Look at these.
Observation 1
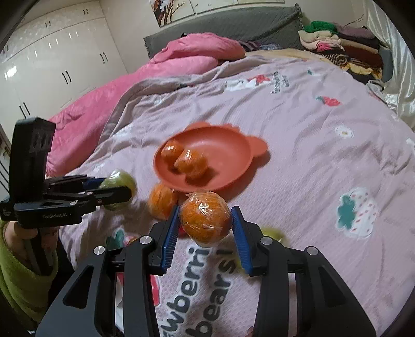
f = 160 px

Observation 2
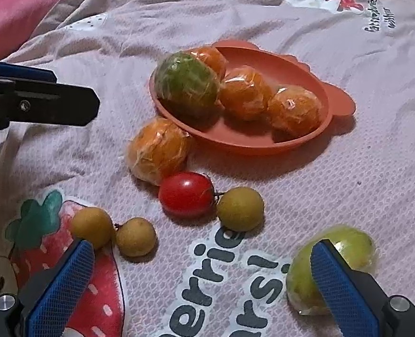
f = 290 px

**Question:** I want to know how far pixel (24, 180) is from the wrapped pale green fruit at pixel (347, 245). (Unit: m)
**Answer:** ~0.22 meters

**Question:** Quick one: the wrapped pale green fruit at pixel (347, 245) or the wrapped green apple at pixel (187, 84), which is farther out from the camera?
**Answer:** the wrapped green apple

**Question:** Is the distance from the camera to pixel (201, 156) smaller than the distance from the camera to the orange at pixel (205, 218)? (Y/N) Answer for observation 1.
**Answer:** N

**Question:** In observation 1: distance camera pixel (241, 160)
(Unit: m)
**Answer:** ~0.20 meters

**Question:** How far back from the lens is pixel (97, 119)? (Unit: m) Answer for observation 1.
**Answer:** ~0.39 meters

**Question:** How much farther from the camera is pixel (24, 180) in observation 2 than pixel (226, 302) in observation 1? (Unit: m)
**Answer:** 0.08 meters

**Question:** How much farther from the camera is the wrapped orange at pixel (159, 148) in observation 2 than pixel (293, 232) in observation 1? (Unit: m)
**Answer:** 0.05 meters

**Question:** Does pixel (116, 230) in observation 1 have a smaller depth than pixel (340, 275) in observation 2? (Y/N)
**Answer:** N

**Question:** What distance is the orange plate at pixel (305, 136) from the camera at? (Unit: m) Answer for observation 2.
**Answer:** ~0.18 meters

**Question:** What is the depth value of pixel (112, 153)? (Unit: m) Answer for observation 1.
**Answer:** ~0.36 meters

